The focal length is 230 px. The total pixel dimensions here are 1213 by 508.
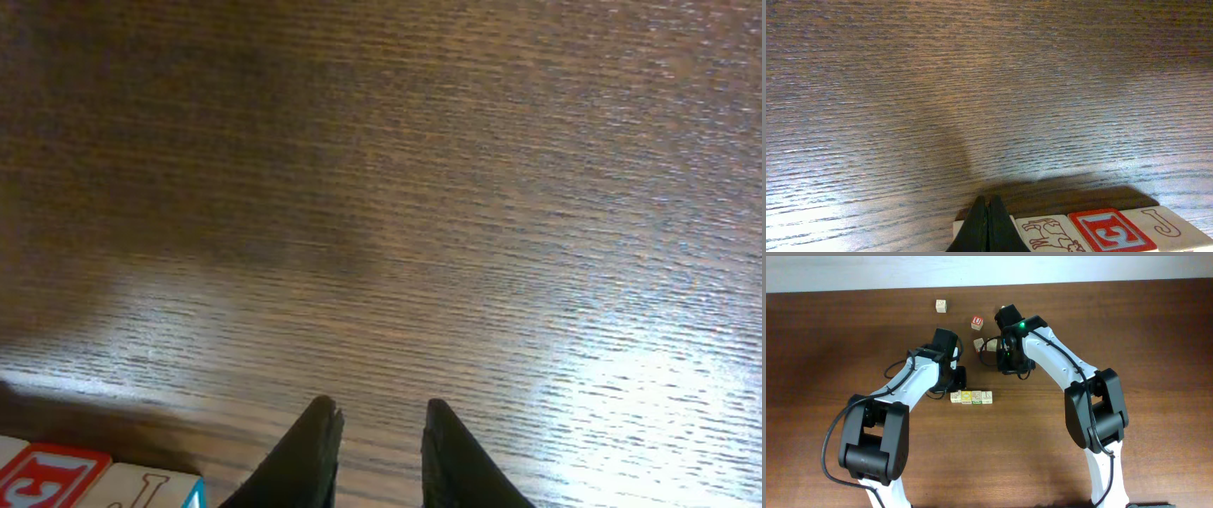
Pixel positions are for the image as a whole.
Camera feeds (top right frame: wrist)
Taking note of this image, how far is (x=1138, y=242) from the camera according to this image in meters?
0.10

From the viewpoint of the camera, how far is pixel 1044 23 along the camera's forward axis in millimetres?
95

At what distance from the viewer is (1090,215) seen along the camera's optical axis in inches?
4.76

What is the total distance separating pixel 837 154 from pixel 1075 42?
0.11m

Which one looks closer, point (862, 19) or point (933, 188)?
point (862, 19)

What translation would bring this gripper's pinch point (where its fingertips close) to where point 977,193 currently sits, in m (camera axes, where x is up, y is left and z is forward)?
(0.001, 0.006, 0.016)

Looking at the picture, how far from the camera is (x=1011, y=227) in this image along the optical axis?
66 millimetres

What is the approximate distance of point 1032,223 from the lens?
116 mm

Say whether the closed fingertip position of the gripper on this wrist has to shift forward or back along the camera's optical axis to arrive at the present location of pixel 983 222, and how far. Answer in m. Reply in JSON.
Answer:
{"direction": "back", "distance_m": 0.024}

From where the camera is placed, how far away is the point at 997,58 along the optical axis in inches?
3.76

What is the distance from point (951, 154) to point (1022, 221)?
0.05 metres

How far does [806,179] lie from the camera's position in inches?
3.80

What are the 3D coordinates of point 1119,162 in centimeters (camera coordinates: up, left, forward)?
(-1.9, -6.9, 12.1)

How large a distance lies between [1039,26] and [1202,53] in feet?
0.28

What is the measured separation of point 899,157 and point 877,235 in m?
0.04

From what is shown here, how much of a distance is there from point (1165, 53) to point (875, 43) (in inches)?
5.09

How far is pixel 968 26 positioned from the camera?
9.1cm

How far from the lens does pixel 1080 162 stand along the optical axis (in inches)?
4.58

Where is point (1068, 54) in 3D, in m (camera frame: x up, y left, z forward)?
(0.032, -0.035, 0.100)

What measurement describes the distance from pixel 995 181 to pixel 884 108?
0.06m

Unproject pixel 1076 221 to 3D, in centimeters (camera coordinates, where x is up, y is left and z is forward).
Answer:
(-4.9, -4.5, 11.8)

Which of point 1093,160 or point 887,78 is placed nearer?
point 887,78

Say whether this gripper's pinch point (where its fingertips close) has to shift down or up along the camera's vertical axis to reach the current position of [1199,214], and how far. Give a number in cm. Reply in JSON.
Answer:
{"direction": "down", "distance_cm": 2.1}

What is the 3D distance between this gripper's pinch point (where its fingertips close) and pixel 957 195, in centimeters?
2.1
